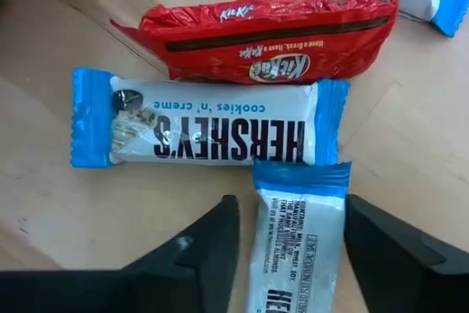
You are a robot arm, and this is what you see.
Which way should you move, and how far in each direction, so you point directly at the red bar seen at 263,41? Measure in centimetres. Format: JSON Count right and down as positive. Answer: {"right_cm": -1.2, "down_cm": -5.8}
